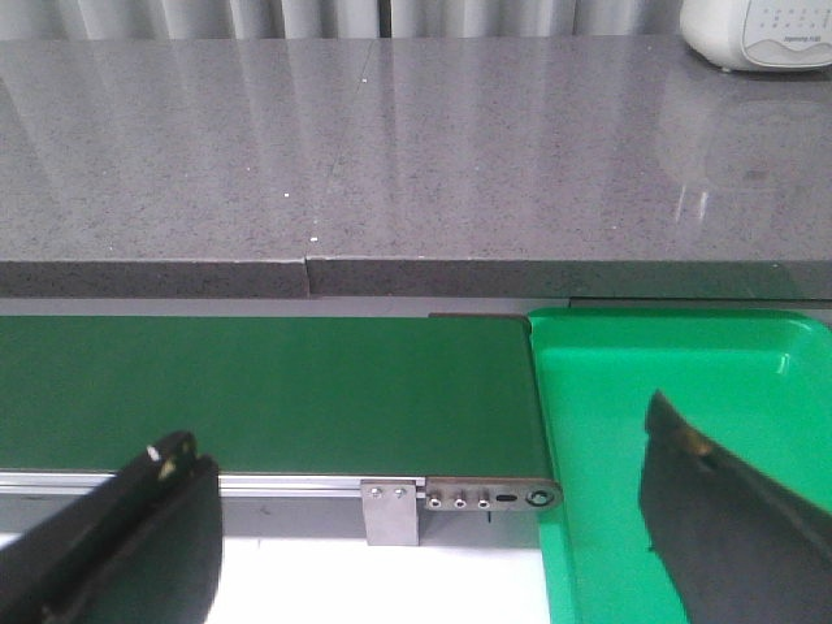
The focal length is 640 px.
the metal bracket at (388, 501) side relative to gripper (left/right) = Left
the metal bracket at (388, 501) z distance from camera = 0.39 meters
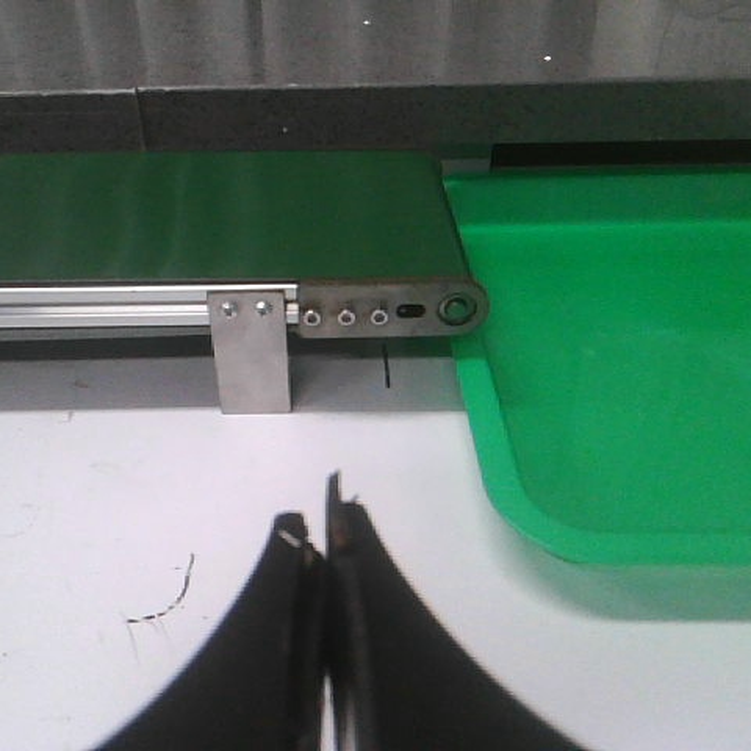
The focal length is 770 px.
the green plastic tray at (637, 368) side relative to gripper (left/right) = Right
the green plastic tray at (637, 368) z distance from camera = 0.38 meters
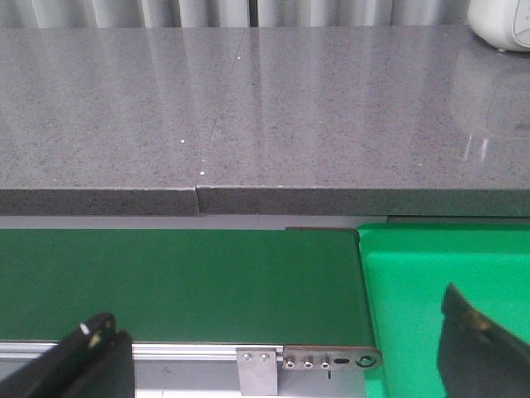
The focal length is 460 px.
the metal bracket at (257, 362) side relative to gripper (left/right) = Left
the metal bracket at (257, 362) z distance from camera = 0.39 meters
